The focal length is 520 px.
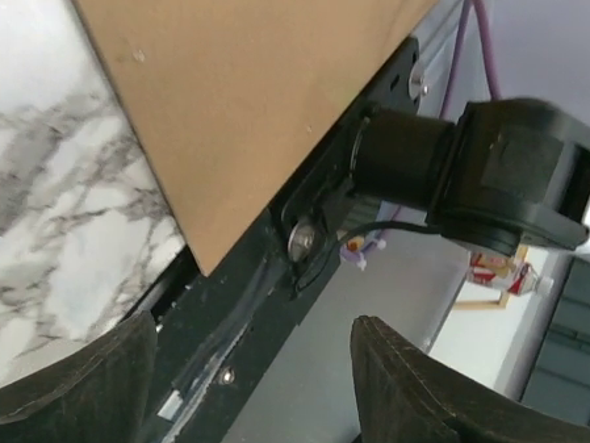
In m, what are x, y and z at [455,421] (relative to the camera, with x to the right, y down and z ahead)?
(0.023, 0.029, 0.073)

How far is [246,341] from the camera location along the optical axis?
0.320 meters

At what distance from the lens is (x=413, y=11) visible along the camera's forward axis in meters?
0.396

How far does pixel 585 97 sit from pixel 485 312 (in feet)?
3.633

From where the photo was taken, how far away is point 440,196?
318mm

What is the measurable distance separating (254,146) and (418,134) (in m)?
0.119

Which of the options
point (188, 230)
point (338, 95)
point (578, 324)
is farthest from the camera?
point (578, 324)

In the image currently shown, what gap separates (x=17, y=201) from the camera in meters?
0.170

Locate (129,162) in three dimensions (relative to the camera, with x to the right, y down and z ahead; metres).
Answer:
(-0.067, -0.024, 0.207)

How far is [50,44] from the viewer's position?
0.547 ft

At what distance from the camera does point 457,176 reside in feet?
1.002

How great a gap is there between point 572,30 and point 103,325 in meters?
0.543

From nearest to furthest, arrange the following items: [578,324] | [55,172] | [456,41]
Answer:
[55,172], [456,41], [578,324]

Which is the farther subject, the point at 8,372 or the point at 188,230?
the point at 188,230

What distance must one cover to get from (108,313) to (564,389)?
2.291m

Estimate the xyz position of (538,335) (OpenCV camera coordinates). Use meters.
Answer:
(1.068, 0.504, 2.251)

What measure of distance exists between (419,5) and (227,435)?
345 millimetres

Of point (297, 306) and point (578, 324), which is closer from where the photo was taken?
point (297, 306)

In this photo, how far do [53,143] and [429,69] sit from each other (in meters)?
0.366

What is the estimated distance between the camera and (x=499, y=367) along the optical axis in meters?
1.605

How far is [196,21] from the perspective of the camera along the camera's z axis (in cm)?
21.5

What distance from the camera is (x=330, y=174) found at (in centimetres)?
34.3

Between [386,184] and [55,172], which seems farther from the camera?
[386,184]
